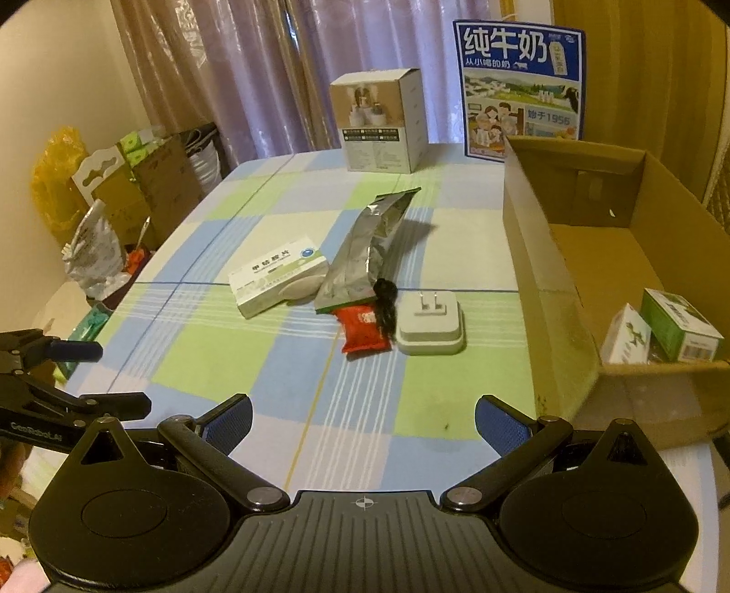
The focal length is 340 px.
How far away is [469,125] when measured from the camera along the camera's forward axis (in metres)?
0.541

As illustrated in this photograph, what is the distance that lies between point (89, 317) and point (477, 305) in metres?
0.912

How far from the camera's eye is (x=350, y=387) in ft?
1.007

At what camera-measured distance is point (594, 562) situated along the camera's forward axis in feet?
0.110

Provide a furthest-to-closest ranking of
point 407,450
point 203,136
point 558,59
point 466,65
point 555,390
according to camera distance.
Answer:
point 203,136 > point 466,65 > point 558,59 > point 407,450 > point 555,390

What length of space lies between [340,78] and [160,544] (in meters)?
0.660

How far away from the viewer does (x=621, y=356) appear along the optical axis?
20.7 cm

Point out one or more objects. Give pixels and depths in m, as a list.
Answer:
- cardboard box [538,273]: 0.247 m

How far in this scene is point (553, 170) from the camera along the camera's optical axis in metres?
0.354

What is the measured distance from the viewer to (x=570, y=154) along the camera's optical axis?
0.330 metres

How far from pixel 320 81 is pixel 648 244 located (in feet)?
4.564

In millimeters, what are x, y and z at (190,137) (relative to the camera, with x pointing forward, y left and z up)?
(1295, 811, 833)

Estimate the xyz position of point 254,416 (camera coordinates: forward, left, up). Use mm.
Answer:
(300, 102, -94)

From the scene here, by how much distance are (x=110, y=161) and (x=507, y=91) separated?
5.248ft

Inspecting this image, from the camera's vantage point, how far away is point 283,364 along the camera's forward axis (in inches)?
13.30

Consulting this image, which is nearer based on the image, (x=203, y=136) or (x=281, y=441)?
(x=281, y=441)

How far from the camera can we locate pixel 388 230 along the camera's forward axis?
1.244ft

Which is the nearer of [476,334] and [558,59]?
[476,334]
